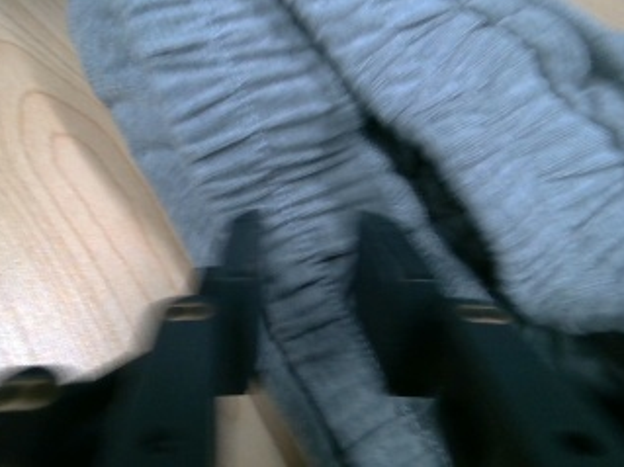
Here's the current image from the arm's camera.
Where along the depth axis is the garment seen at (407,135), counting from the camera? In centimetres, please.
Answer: 11.1 centimetres or so.
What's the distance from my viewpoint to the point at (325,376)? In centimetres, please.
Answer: Somewhere near 9.4 centimetres.
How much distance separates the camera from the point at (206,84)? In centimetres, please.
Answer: It's 10.5 centimetres away.
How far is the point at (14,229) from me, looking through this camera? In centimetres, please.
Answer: About 11.5 centimetres.
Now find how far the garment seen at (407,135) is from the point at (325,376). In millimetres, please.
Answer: 63 millimetres or so.
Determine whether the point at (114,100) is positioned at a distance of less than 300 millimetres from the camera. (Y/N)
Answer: Y.
